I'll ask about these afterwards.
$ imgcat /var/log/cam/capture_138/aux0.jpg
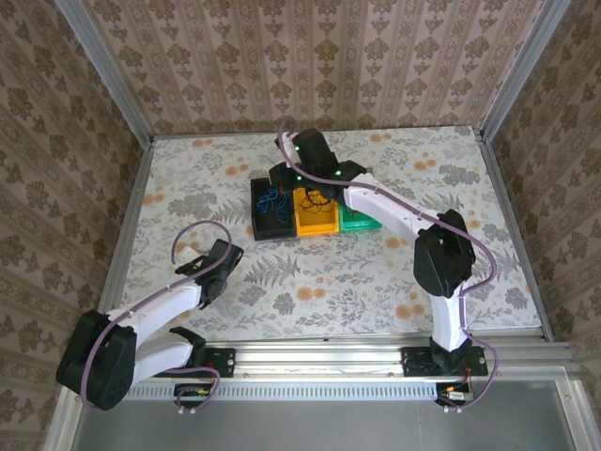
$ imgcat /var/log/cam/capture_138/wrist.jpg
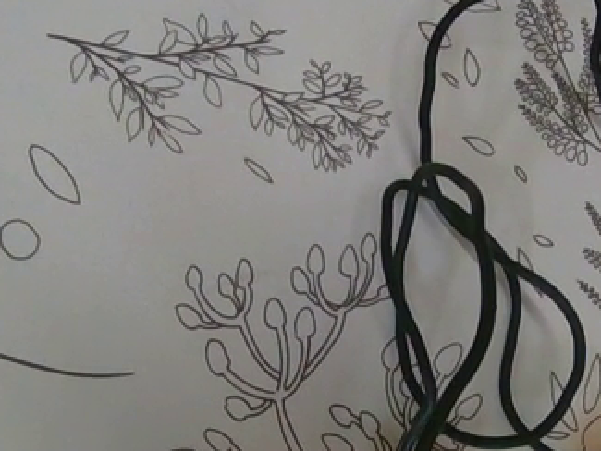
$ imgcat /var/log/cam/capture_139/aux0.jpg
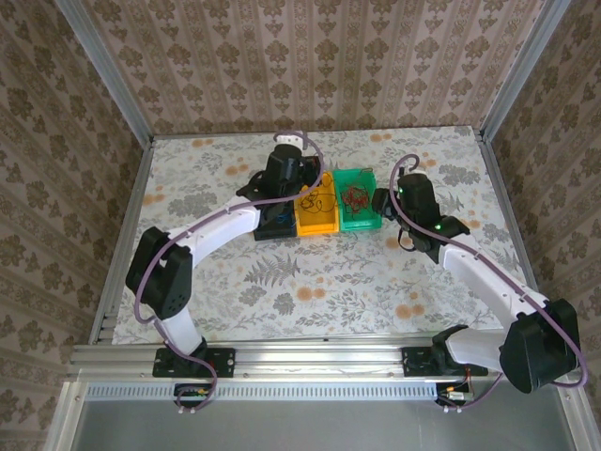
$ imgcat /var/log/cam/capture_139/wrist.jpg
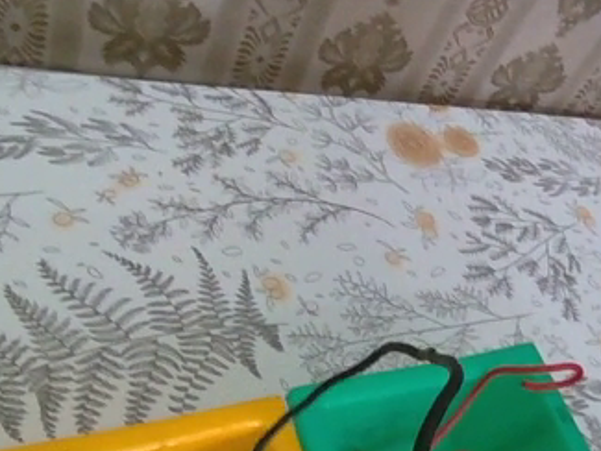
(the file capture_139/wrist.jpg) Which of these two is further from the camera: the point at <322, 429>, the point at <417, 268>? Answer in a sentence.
Depth comparison of the point at <322, 429> and the point at <417, 268>: the farther is the point at <417, 268>.
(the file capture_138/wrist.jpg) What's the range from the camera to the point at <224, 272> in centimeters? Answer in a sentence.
The point at <224, 272> appears at a camera distance of 11.8 centimeters.
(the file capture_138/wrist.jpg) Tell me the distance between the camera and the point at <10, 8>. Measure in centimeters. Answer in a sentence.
The distance between the camera and the point at <10, 8> comes out to 12.2 centimeters.
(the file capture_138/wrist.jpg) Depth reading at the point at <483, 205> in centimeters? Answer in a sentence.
The point at <483, 205> appears at a camera distance of 12.4 centimeters.
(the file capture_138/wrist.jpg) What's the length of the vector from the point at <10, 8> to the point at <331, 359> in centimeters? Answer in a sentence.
In the real scene, the point at <10, 8> and the point at <331, 359> are separated by 7.6 centimeters, point to point.
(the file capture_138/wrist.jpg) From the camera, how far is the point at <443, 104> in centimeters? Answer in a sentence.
The camera sees the point at <443, 104> at a depth of 12.6 centimeters.
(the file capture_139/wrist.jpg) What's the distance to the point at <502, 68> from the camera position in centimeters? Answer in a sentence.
The camera is separated from the point at <502, 68> by 52.9 centimeters.
